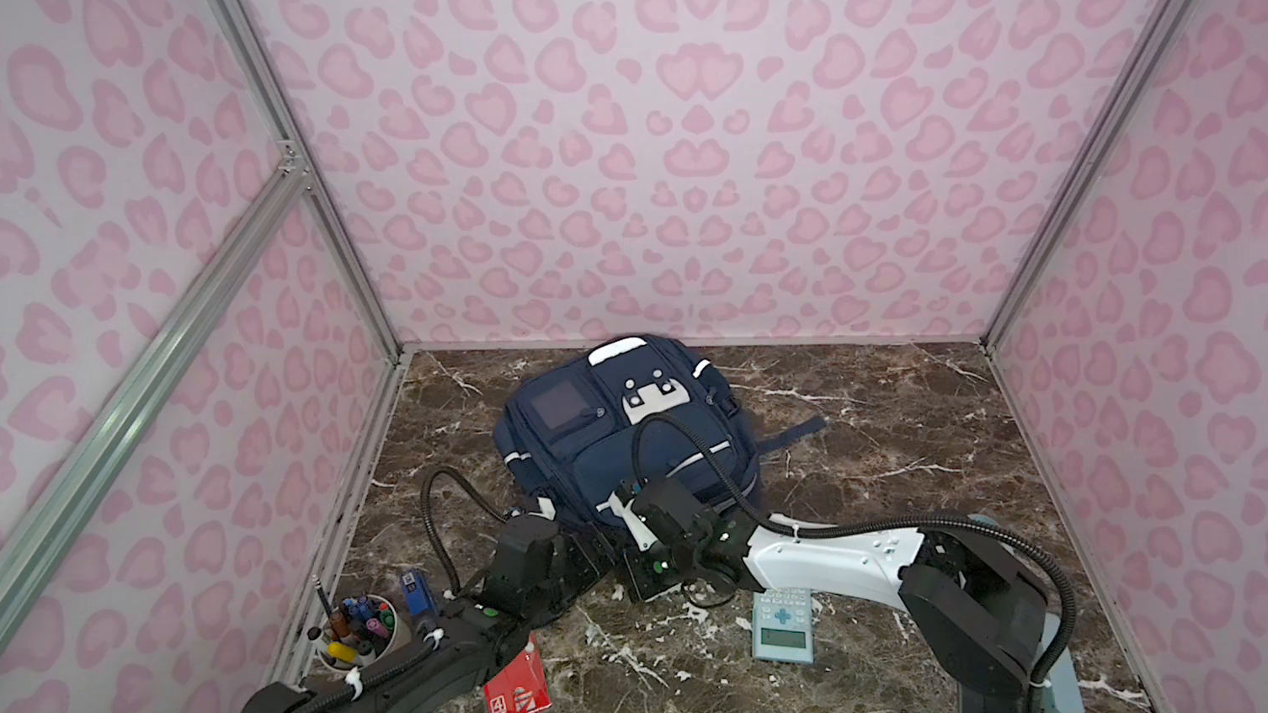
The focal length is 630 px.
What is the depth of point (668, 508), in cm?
69.9
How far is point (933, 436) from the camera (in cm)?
108.7
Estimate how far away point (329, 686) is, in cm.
47.7
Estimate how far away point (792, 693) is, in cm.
82.3
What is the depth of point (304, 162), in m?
0.94
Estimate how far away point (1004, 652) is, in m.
0.48
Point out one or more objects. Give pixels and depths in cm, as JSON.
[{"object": "aluminium frame strut", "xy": [128, 401], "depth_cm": 63.9}]
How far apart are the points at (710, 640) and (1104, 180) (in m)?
0.91
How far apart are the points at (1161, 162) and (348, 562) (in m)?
1.29
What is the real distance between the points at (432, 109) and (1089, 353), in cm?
108.6
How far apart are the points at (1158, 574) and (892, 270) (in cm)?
61.4
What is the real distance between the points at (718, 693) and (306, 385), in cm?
78.3
